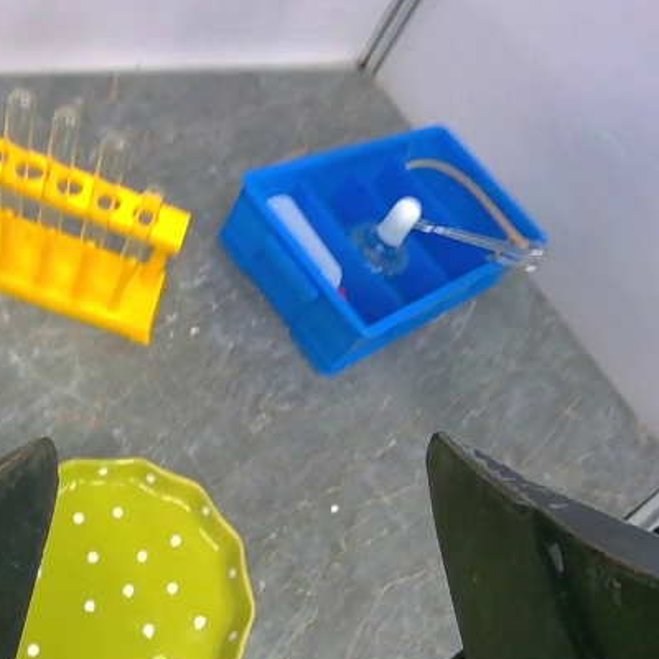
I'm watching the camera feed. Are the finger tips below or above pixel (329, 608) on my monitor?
Above.

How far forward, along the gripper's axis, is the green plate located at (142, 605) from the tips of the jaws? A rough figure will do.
79 millimeters.

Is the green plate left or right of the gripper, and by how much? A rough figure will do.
Left: 72 millimeters.

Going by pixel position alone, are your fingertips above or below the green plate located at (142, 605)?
Above.

